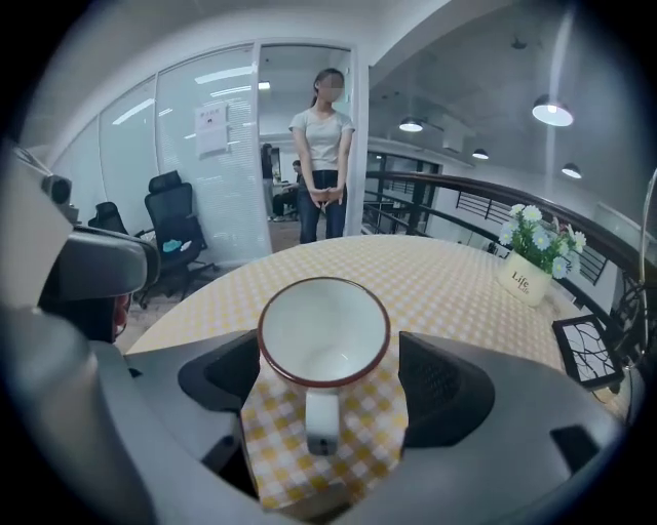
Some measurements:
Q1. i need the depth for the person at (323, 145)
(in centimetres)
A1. 83.4 centimetres

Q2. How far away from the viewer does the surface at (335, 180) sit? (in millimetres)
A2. 951 millimetres

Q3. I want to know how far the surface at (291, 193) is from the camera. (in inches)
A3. 124.2 inches

